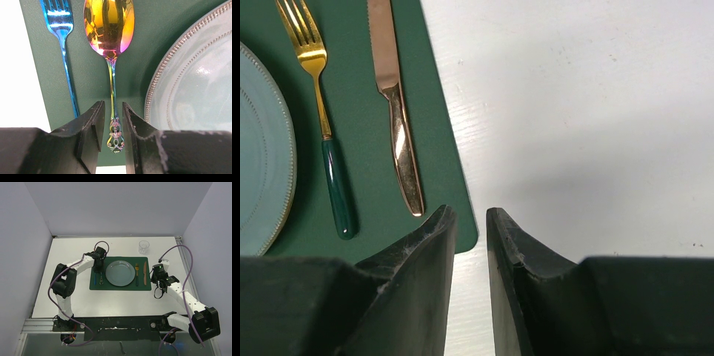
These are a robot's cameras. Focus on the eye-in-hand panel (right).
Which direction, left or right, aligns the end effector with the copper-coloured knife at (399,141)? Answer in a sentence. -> To grasp the copper-coloured knife at (399,141), the jaws have to slide left.
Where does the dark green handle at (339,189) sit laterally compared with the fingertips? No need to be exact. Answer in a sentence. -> The TCP must translate sideways to align with the dark green handle at (339,189), by 4in to the left.
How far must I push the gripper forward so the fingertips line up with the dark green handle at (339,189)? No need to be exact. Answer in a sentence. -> To be level with the dark green handle at (339,189), the gripper must still advance 2in.
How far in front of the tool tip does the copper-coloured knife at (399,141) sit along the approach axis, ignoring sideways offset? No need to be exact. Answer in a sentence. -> Depth-wise, along the approach, the copper-coloured knife at (399,141) lies in front of the fingers by 3in.
